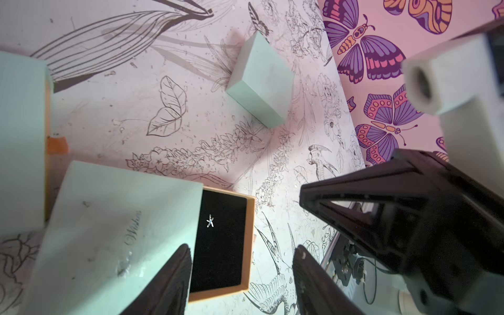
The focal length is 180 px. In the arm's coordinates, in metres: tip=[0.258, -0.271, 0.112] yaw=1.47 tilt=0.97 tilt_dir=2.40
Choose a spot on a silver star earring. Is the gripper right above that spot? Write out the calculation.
Silver star earring: pixel (209, 221)
Where the gripper would land: (188, 237)
Error right in the image ≈ 0.026 m
Error up in the image ≈ 0.011 m
Image right, in the arm's axes = (cos(yaw), sin(yaw)) = (cos(1.47), sin(1.47)) = (0.101, 0.995)
Image up, in the arm's axes = (-sin(yaw), cos(yaw)) = (-0.995, 0.101)
Move = error right × image right + error up × image up = 0.026 × (0.101, 0.995) + 0.011 × (-0.995, 0.101) = (-0.008, 0.027) m
Goal = tip + move = (0.258, -0.271) + (-0.008, 0.027) = (0.250, -0.244) m
Length of the move = √((-0.008)² + 0.027²) = 0.028 m
Lined up (within 0.02 m)? 0.028 ≥ 0.02, so no
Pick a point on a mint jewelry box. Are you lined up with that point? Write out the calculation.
Mint jewelry box: pixel (109, 231)
Where the gripper would land: (188, 237)
Error right in the image ≈ -0.054 m
Error up in the image ≈ 0.010 m
Image right, in the arm's axes = (cos(yaw), sin(yaw)) = (cos(1.47), sin(1.47)) = (0.101, 0.995)
Image up, in the arm's axes = (-sin(yaw), cos(yaw)) = (-0.995, 0.101)
Move = error right × image right + error up × image up = -0.054 × (0.101, 0.995) + 0.010 × (-0.995, 0.101) = (-0.015, -0.053) m
Goal = tip + move = (0.258, -0.271) + (-0.015, -0.053) = (0.243, -0.324) m
Length of the move = √((-0.015)² + (-0.053)²) = 0.055 m
Lined up (within 0.02 m)? 0.055 ≥ 0.02, so no
